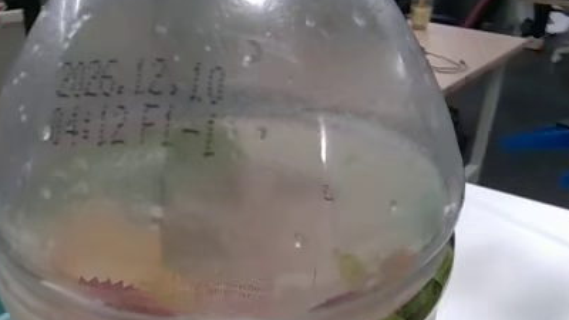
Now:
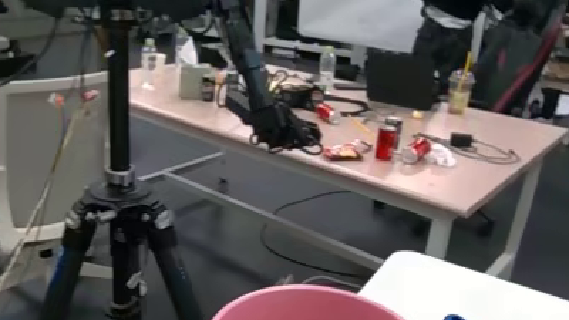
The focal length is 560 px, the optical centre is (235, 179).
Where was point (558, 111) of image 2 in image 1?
[550, 29]
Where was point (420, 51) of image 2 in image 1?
out of view
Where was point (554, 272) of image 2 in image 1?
[522, 183]
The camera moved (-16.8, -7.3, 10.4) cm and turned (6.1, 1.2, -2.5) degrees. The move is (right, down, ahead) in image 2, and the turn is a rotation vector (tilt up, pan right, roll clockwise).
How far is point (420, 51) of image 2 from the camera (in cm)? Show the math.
In image 1: out of view, so can't triangulate
Depth by eye ≈ 412.7 cm
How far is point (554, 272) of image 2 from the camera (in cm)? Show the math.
In image 1: (522, 183)
Lens distortion: small
With the camera's turn undone = (522, 183) rotated by (-6.1, -1.2, 2.5) degrees = (508, 255)
Shift in x = 508 - 554 = -46 px
Pixels from centre = 508 - 235 = 273 px
Depth = (focal length · move right - pixels from centre · move ahead) / shift = (560 · (-16.8) - 273 · 10.4) / (-46) = (-9408 - 2839.2) / (-46) = -12247.2 / (-46) = 266.2 cm
